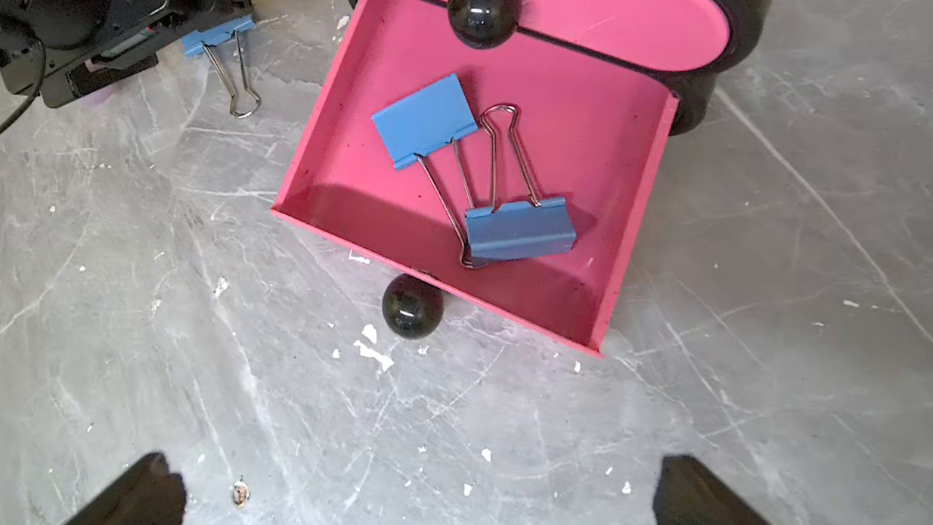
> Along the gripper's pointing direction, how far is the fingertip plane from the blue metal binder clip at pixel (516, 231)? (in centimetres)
15.8 cm.
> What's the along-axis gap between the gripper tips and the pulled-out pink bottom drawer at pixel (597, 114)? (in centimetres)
20.0 cm.
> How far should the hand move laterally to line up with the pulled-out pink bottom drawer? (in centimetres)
9.9 cm to the right.
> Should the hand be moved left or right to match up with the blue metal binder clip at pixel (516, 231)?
Right.
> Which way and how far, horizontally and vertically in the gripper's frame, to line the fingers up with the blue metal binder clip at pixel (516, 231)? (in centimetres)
5.3 cm to the right, 4.3 cm down.
